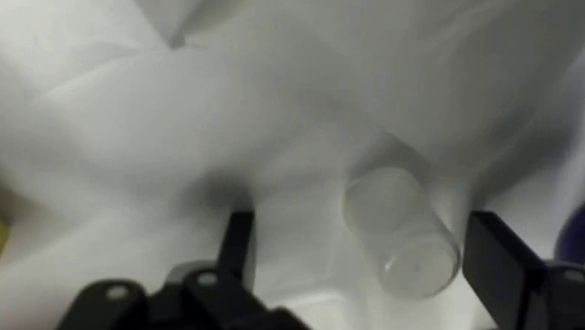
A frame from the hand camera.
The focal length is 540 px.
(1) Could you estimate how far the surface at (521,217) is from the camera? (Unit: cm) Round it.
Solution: 18
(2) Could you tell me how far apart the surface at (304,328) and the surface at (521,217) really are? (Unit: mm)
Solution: 111
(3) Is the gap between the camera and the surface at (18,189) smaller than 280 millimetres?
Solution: yes
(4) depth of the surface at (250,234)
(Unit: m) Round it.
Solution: 0.14
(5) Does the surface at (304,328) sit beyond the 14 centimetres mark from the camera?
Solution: no
